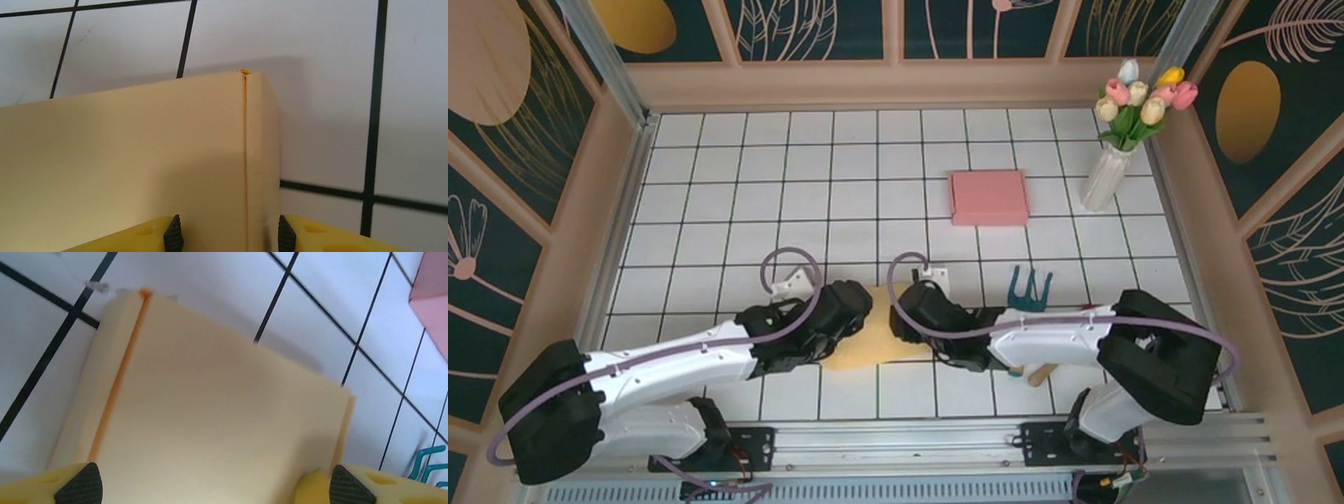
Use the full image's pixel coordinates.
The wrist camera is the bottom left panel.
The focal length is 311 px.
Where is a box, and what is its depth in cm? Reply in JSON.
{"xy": [212, 427], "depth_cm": 14.4}
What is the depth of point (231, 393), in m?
0.15
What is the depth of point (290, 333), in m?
0.22
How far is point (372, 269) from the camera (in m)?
0.27
